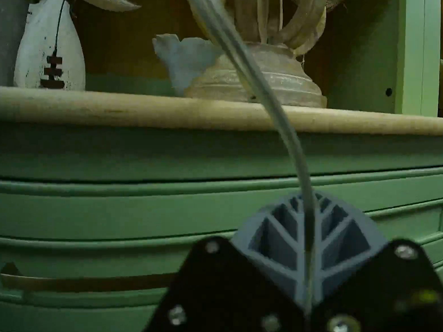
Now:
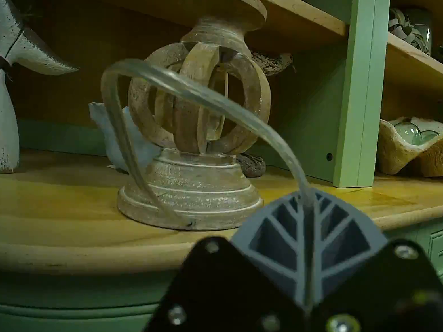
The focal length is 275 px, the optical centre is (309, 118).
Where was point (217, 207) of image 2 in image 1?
[281, 84]
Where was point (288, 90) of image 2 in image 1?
[341, 37]
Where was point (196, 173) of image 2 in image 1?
[258, 58]
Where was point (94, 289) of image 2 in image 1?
[157, 157]
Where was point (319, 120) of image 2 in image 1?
[375, 56]
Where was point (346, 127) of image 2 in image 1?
[405, 54]
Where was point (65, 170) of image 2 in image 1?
hidden
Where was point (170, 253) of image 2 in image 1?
[236, 111]
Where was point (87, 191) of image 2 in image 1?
hidden
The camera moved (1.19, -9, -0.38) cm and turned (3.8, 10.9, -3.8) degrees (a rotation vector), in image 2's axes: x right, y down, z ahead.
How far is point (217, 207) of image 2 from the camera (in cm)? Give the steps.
Match in image 1: (281, 84)
Lens distortion: small
With the camera's turn undone = (281, 84) rotated by (-3.8, -10.9, 3.8) degrees = (229, 98)
Shift in y = 98 − 207 = -109 px
Pixels from centre = 98 − 118 = -20 px
Depth = (focal length × move down − pixels from centre × move ahead) ÷ shift = (275 × (-9) − (-20) × (-0.38)) ÷ (-109) = (-2475 − 7.6) ÷ (-109) = -2482.6 ÷ (-109) = 22.8 cm
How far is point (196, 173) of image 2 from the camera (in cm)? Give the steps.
Match in image 1: (258, 58)
Lens distortion: small
With the camera's turn undone = (258, 58) rotated by (-3.8, -10.9, 3.8) degrees = (206, 69)
Shift in y = 69 − 173 = -104 px
Pixels from centre = 69 − 118 = -49 px
Depth = (focal length × move down − pixels from centre × move ahead) ÷ shift = (275 × (-9) − (-49) × (-0.38)) ÷ (-104) = (-2475 − 18.62) ÷ (-104) = -2493.62 ÷ (-104) = 24.0 cm
